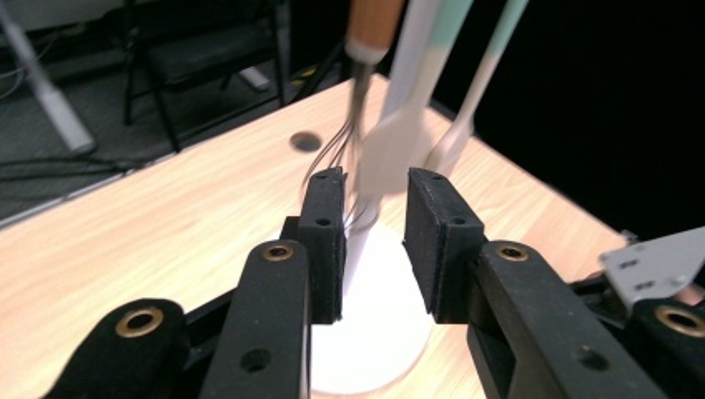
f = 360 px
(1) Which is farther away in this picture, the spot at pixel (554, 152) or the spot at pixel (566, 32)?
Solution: the spot at pixel (554, 152)
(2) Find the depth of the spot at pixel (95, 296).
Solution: approx. 36.4 centimetres
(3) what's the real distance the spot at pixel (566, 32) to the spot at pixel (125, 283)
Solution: approx. 113.0 centimetres
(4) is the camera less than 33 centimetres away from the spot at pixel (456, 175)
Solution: no
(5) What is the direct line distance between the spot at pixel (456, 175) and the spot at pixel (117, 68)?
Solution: approx. 165.8 centimetres
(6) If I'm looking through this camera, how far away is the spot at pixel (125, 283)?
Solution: approx. 37.8 centimetres
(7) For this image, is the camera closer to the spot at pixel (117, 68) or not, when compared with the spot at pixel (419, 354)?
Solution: no
